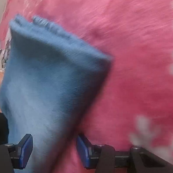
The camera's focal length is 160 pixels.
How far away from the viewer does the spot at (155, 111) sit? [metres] ~0.095 meters
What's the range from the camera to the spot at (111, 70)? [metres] ~0.127 meters
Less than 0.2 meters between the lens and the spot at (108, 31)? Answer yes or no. Yes
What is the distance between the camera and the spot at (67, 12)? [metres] ~0.193 meters
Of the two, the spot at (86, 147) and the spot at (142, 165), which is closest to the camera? The spot at (142, 165)
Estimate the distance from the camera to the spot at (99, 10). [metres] ~0.142 meters
